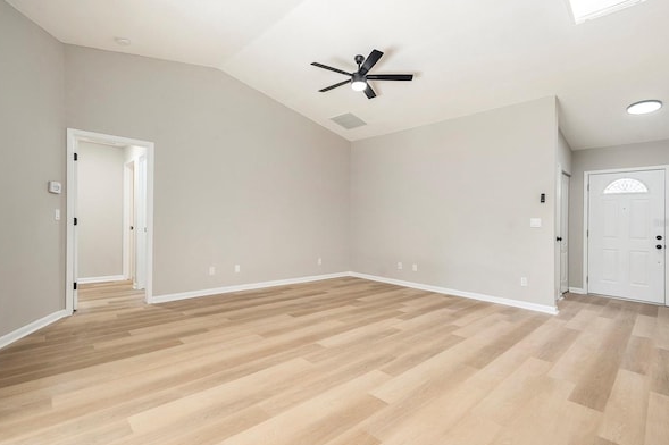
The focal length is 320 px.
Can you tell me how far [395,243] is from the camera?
20.7 feet

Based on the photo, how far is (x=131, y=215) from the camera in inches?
236

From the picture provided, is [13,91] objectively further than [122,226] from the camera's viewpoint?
No

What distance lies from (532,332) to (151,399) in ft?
12.3

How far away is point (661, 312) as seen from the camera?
4498 mm

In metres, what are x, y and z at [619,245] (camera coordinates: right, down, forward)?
(4.72, 0.39, 5.35)

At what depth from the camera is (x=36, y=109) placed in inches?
133

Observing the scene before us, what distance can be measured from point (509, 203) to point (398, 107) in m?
2.34

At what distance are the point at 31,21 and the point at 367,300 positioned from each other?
5.18 metres

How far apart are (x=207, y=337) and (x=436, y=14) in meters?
4.07

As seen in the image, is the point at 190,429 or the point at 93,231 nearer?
the point at 190,429

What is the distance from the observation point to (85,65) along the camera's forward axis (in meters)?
3.93

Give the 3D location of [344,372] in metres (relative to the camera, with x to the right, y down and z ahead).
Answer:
(0.08, 1.18, 2.51)

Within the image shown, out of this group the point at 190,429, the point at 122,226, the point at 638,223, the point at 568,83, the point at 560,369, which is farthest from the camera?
the point at 122,226

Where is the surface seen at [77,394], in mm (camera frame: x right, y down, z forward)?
(-1719, 1151, 2112)

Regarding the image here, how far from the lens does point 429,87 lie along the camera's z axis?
4695 mm

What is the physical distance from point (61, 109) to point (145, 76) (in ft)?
3.69

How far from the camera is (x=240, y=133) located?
5382 millimetres

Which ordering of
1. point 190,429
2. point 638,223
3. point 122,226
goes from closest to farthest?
point 190,429 → point 638,223 → point 122,226

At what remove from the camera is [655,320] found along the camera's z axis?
4.12 meters

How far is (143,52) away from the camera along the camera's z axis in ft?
14.0

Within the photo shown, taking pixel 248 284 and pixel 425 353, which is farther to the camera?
pixel 248 284

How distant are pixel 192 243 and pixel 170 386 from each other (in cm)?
293
